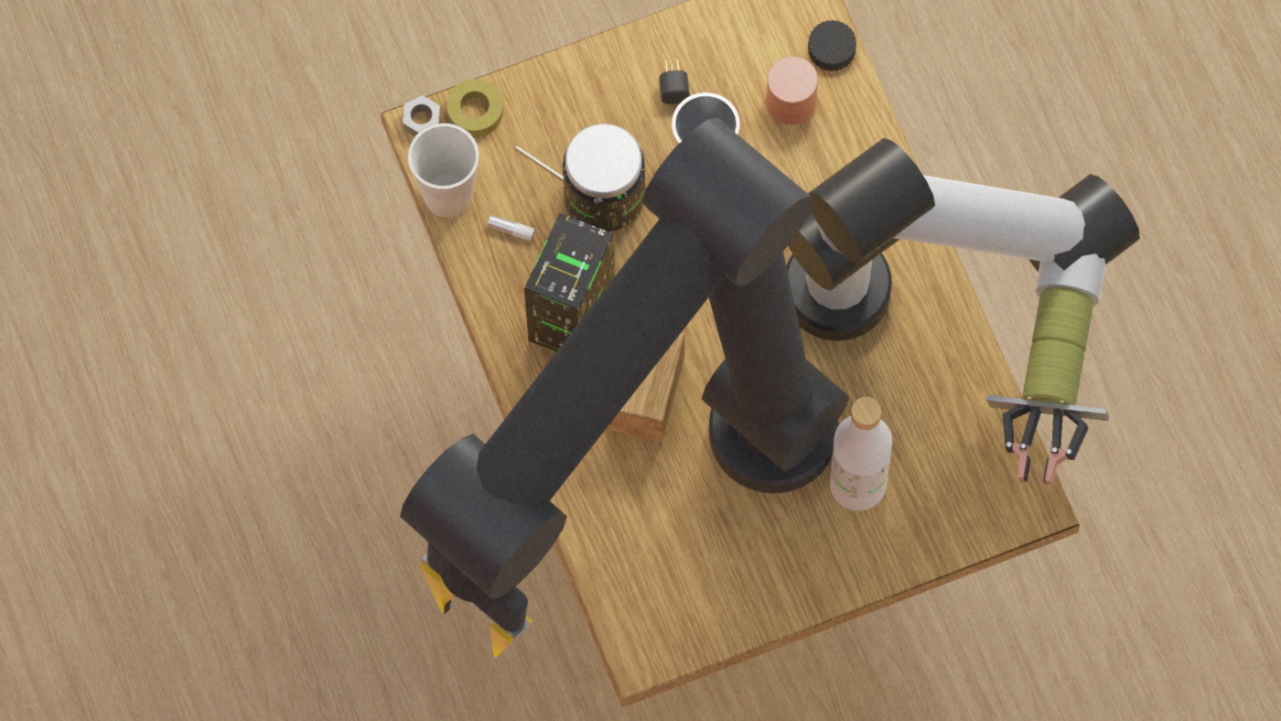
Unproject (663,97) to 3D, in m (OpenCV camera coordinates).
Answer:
(0.025, -0.286, 5.157)

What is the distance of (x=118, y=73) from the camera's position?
5858 mm

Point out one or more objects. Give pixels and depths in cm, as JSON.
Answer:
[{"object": "bottle", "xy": [861, 457], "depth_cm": 487.3}, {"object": "battery", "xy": [511, 228], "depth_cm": 511.5}]

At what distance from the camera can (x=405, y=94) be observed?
5846 mm

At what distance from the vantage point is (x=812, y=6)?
205.43 inches

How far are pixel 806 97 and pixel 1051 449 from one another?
1.624 ft

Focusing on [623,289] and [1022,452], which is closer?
[623,289]

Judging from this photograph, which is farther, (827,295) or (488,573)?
(827,295)

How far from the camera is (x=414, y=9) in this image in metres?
5.885

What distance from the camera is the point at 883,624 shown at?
18.394 feet

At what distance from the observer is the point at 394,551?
18.510ft

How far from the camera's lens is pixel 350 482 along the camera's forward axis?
567.2cm

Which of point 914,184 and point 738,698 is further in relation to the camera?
point 738,698

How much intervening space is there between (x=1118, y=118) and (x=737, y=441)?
1.027 m

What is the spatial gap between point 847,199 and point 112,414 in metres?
1.305

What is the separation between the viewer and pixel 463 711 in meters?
5.573

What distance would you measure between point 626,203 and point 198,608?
0.883m

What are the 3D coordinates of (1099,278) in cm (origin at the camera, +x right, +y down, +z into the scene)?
(48.0, -8.6, 495.8)
